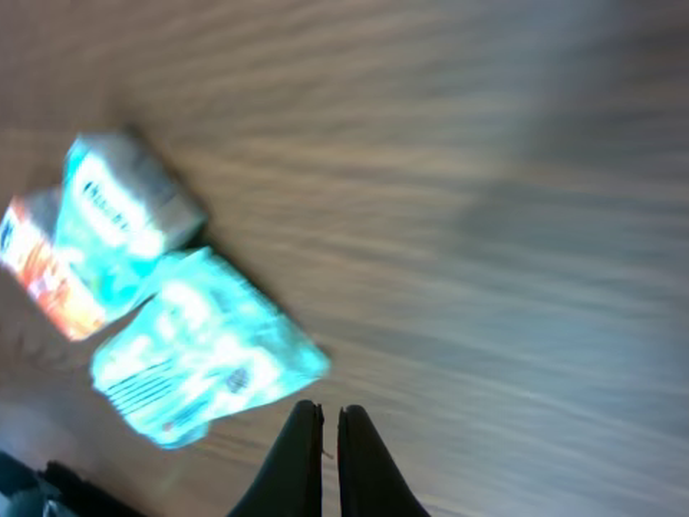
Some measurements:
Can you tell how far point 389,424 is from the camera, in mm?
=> 205 mm
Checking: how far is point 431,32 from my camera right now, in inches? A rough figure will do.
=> 5 in
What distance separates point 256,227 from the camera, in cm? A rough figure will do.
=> 19 cm
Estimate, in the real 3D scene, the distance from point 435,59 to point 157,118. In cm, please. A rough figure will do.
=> 12 cm
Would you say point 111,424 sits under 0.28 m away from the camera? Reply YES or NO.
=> NO
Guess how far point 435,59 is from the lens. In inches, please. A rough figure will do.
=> 5 in
